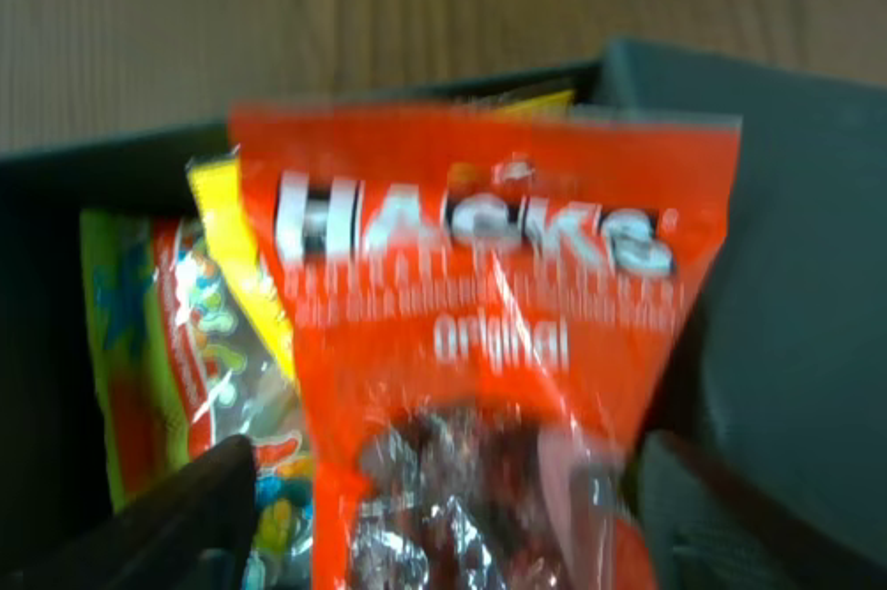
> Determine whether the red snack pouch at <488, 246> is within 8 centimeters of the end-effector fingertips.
Yes
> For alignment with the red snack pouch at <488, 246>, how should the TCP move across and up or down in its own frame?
0.9 centimeters right and 2.8 centimeters up
